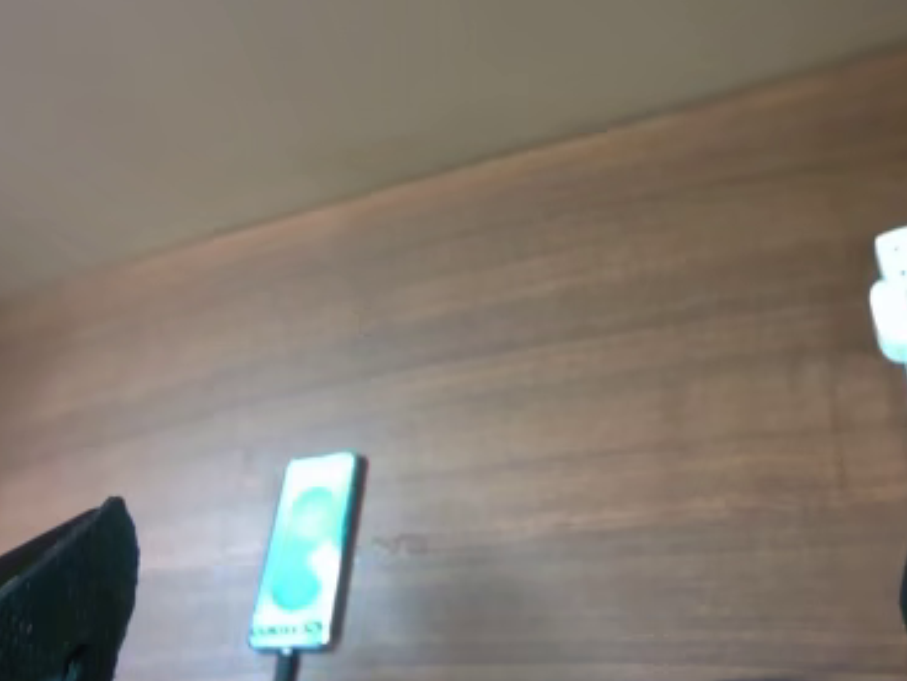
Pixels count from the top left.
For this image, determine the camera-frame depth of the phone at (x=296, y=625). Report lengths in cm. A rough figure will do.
57 cm
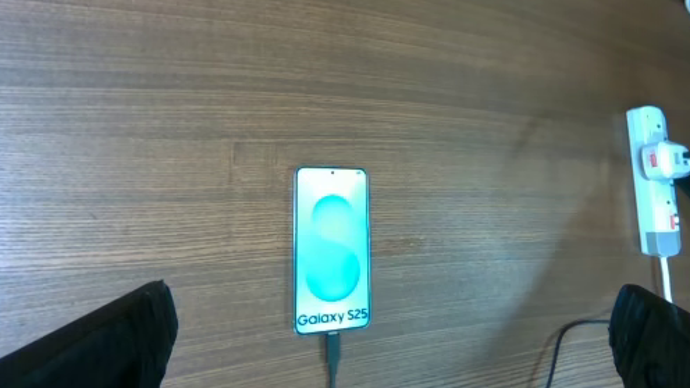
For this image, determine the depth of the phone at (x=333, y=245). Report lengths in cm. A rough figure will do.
41 cm
